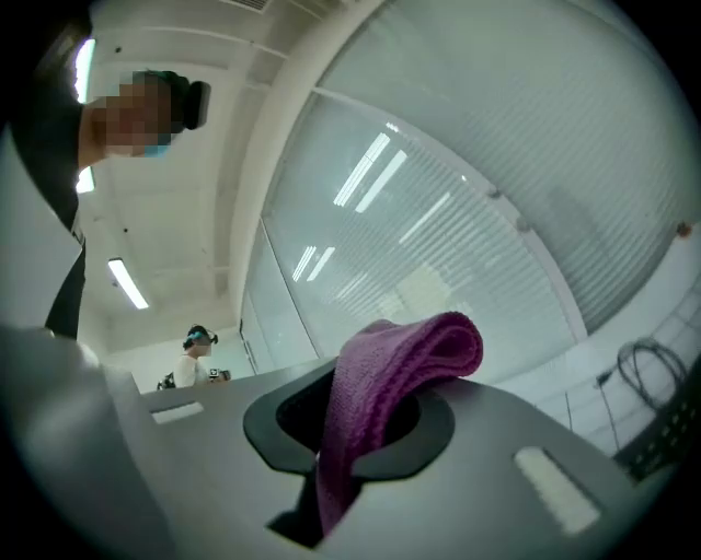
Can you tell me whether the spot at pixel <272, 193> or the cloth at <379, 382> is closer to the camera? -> the cloth at <379, 382>
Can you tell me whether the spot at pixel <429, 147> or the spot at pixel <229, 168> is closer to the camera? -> the spot at pixel <429, 147>
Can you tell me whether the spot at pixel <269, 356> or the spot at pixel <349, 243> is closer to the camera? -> the spot at pixel <349, 243>
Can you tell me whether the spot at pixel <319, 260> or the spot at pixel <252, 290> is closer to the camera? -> the spot at pixel <319, 260>
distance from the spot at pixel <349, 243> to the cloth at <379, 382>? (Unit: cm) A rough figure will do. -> 67 centimeters
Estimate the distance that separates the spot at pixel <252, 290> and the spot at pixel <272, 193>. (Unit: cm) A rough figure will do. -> 116 centimeters
